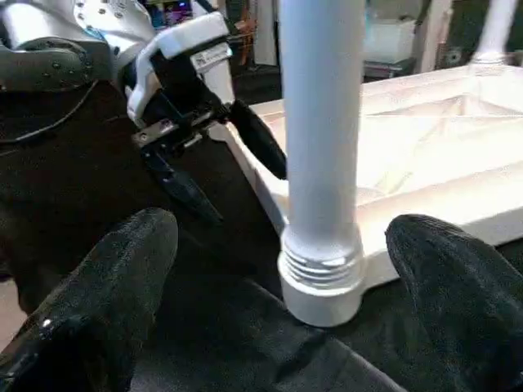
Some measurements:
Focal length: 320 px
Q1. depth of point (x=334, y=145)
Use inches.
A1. 6.5 inches

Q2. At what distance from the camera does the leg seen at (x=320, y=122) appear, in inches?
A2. 6.3 inches

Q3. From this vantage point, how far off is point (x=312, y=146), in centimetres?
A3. 16.8 centimetres

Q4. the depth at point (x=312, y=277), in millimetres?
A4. 199 millimetres

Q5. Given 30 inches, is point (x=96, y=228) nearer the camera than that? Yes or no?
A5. Yes

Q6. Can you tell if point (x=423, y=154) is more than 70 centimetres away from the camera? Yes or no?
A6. No

